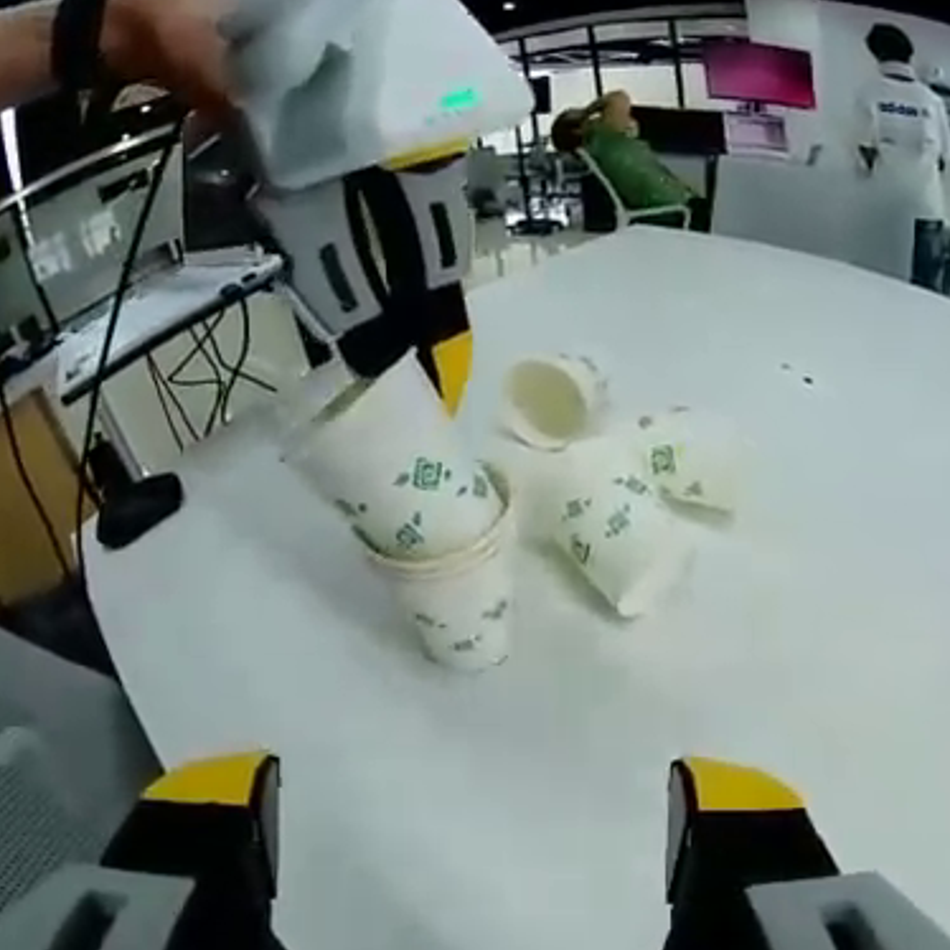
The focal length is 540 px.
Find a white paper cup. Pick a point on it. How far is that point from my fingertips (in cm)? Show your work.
Where the fingertips would meet: pixel (513, 718), depth ≈ 12.8 cm
White paper cup: pixel (555, 397), depth ≈ 40.6 cm
Ahead = object depth - fingertip depth = 40.6 - 12.8 = 27.8 cm
Right of the fingertips ≈ 5.5 cm
Down from the fingertips ≈ -13.5 cm
Distance = sqrt(ahead^2 + right^2 + down^2) = sqrt(27.8^2 + 5.5^2 + (-13.5)^2) = 31.4 cm
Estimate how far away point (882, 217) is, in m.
0.676
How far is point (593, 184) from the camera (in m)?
3.323
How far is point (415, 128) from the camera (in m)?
0.107
